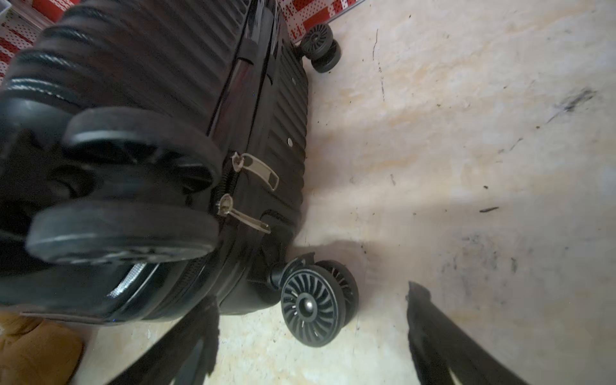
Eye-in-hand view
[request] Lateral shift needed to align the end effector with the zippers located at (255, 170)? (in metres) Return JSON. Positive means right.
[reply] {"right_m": -0.045}
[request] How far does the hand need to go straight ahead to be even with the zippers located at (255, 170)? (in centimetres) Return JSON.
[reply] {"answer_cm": 10.6}
